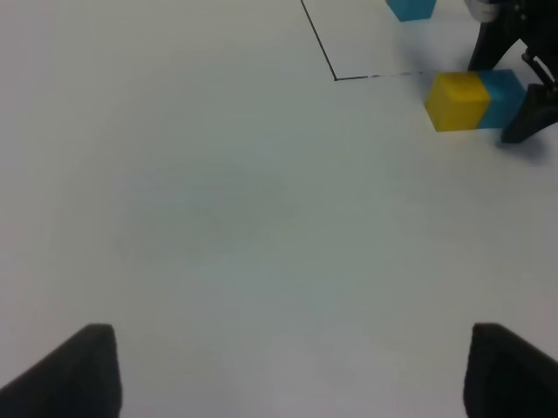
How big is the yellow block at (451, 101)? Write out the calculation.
Actual span: about 6.0 cm
Opposite edges: (424, 103), (490, 99)
Apparent span = sqrt((490 - 424)^2 + (103 - 99)^2) = 66 px
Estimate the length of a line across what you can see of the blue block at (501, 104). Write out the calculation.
Actual span: about 5.4 cm
Opposite edges: (501, 70), (501, 128)
Apparent span = 128 - 70 = 58 px
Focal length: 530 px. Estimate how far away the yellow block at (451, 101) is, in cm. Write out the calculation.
Distance = focal length * actual span / apparent span = 530 * 6.0 / 66 = 48.2 cm
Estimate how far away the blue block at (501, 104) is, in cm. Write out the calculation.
Distance = focal length * actual span / apparent span = 530 * 5.4 / 58 = 49.3 cm
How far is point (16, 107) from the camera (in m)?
0.483
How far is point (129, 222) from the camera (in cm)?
41.8
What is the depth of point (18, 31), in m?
0.546
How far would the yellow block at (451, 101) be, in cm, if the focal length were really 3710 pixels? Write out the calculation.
Distance = focal length * actual span / apparent span = 3710 * 6.0 / 66 = 337.3 cm
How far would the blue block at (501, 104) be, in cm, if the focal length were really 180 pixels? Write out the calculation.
Distance = focal length * actual span / apparent span = 180 * 5.4 / 58 = 16.8 cm
